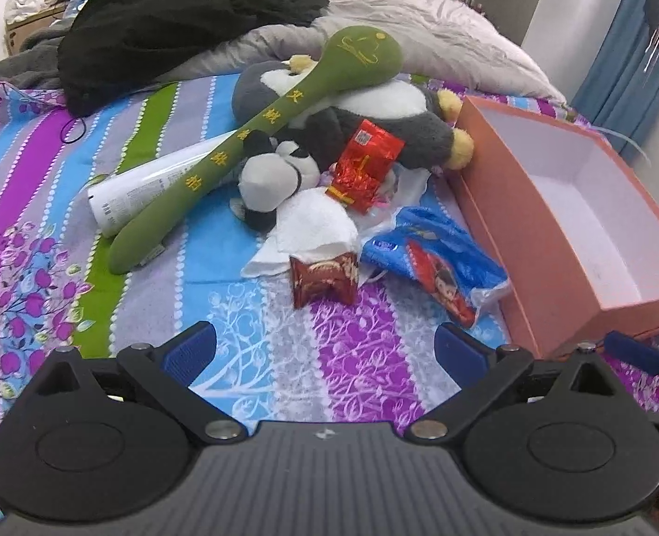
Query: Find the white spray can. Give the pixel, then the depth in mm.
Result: (150,184), 322 mm
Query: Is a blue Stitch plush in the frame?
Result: No.
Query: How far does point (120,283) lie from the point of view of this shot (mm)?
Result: 300 mm.
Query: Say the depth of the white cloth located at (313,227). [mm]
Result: 349 mm.
